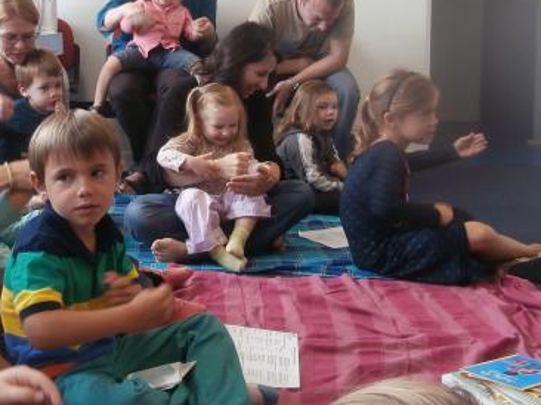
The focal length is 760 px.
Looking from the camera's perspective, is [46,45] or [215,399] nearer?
[215,399]

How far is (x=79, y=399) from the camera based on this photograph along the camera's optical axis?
136 centimetres

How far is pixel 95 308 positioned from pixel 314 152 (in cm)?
207

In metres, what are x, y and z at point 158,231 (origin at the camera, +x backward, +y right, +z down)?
(-2.68, -0.40, 0.10)

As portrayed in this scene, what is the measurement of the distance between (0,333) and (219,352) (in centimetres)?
48

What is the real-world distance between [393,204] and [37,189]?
1179 millimetres

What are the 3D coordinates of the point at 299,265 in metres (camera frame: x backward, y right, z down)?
(-2.59, 0.09, 0.20)

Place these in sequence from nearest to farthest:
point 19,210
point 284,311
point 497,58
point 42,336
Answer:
1. point 42,336
2. point 19,210
3. point 284,311
4. point 497,58

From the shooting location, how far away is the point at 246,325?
2.03m

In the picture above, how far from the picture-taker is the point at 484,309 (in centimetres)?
217

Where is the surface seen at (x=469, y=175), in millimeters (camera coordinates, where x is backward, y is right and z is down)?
(-4141, 1011, -155)

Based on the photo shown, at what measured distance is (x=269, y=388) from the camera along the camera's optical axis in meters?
1.62

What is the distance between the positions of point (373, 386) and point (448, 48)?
6.03m

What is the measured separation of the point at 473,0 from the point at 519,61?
595 millimetres

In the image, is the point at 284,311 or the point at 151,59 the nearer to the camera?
the point at 284,311

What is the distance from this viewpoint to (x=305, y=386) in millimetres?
1706

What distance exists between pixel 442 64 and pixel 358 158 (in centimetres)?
425

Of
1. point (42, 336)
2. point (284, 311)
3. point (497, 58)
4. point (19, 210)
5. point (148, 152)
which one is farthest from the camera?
point (497, 58)

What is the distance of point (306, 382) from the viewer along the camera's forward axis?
1.73m

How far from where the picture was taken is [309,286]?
2.33m

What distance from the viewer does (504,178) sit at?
410cm

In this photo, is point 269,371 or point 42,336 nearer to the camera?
point 42,336

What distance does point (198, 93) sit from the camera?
2.78 metres
